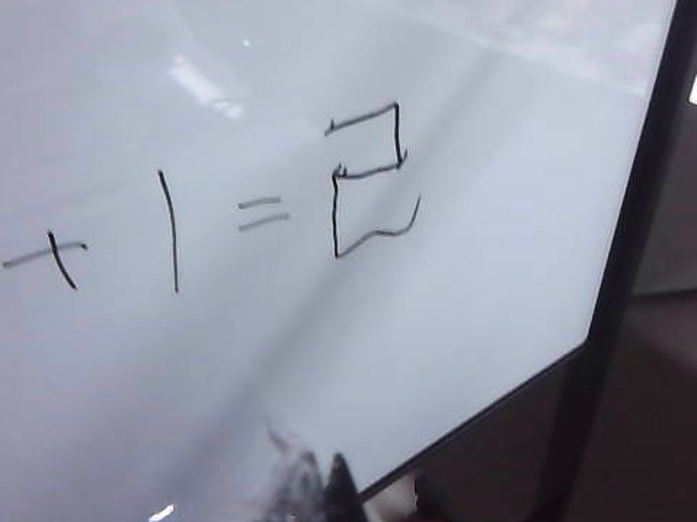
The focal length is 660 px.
Prompt: The whiteboard near (271,39): how far in front of the fingers, along the direction the hand points?
Response: About 24.9 centimeters.

Prompt: Report the horizontal and vertical correction that brings the gripper in line with the whiteboard near (271,39).
Response: Left 4.6 centimeters, up 0.0 centimeters.

Prompt: Which side of the fingers is the math problem near (95,242) on, and how far over?
Response: Left 12.4 centimeters.

Prompt: remaining fingertip advance to the math problem near (95,242)?
Response: About 19.2 centimeters.

